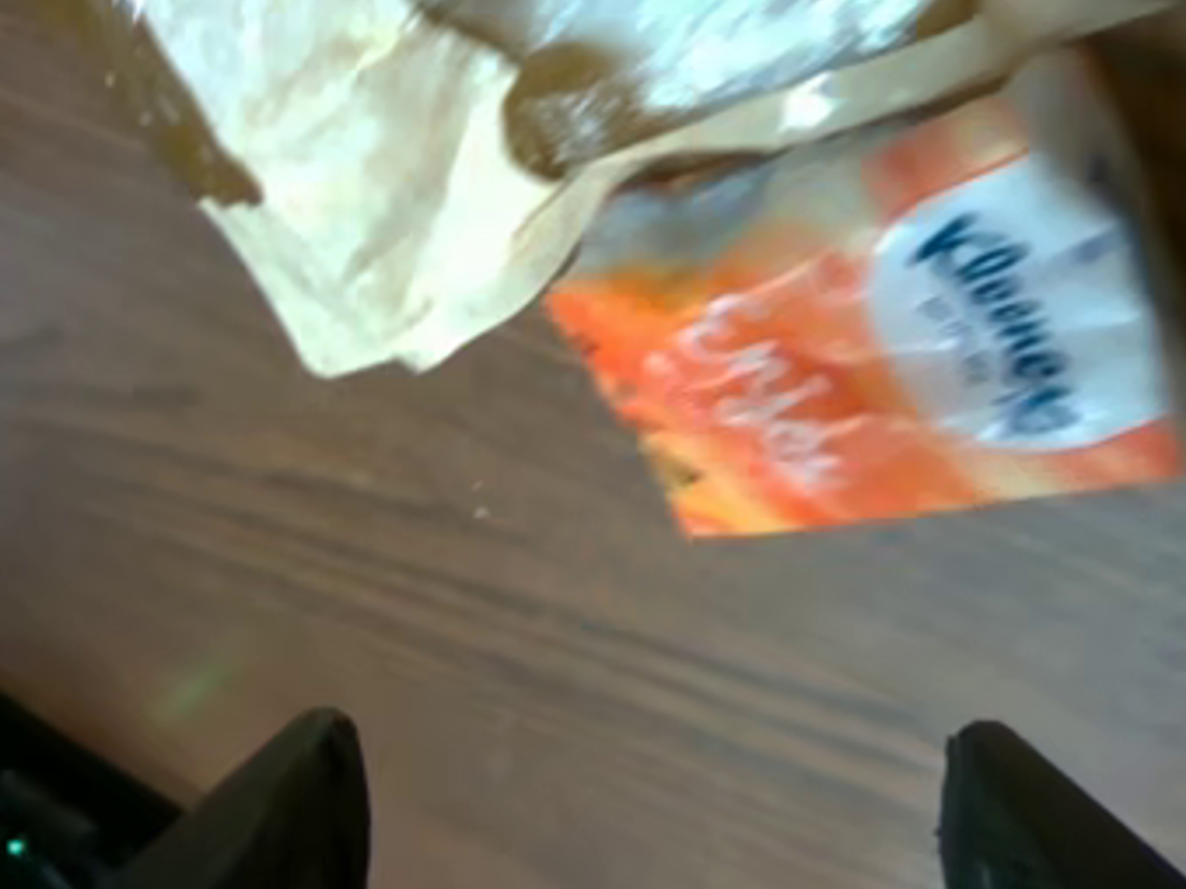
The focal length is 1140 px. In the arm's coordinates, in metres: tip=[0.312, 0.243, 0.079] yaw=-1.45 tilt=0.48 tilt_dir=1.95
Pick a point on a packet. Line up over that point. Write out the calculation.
Packet: at (869, 323)
Where the gripper would land: (891, 432)
Gap right in the image ≈ -0.004 m
Gap up in the image ≈ 0.015 m
Image right, in the arm's axes = (cos(yaw), sin(yaw)) = (cos(-1.45), sin(-1.45)) = (0.121, -0.993)
Image up, in the arm's axes = (-sin(yaw), cos(yaw)) = (0.993, 0.121)
Move = gap right * image right + gap up * image up = -0.004 * (0.121, -0.993) + 0.015 * (0.993, 0.121) = (0.014, 0.006) m
New position = tip + move = (0.312, 0.243) + (0.014, 0.006) = (0.326, 0.249) m
Distance to move = sqrt(0.014^2 + 0.006^2) = 0.015 m
Already lined up (within 0.02 m)? 0.015 < 0.02, so yes
